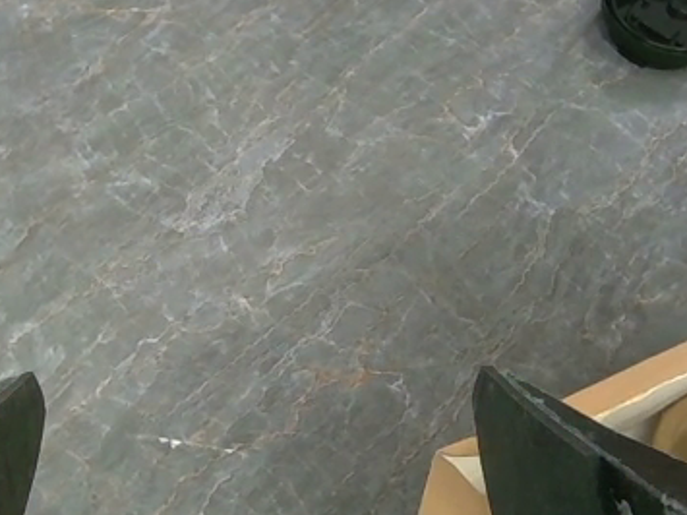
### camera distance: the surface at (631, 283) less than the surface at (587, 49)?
yes

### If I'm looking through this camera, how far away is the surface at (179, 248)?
46.5 cm

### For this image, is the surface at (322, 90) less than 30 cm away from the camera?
no

